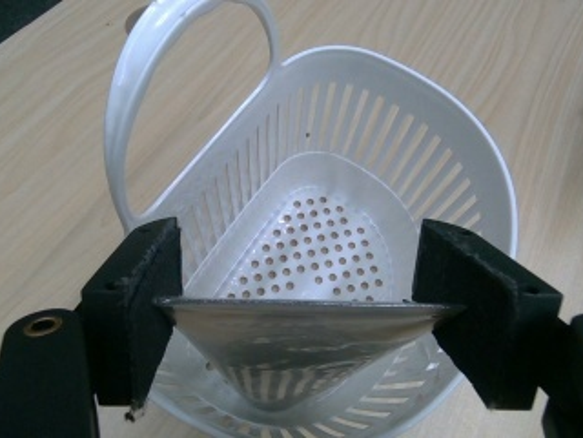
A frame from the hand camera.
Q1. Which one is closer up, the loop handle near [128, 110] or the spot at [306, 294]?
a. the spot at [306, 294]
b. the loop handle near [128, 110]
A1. b

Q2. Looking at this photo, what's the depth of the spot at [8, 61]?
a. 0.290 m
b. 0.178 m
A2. a

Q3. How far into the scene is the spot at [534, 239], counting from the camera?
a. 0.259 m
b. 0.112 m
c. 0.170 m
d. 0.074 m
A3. a

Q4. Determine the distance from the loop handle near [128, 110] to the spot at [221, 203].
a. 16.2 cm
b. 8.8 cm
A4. b

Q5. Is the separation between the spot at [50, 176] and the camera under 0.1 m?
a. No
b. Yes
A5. a

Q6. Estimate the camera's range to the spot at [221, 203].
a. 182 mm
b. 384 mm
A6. a

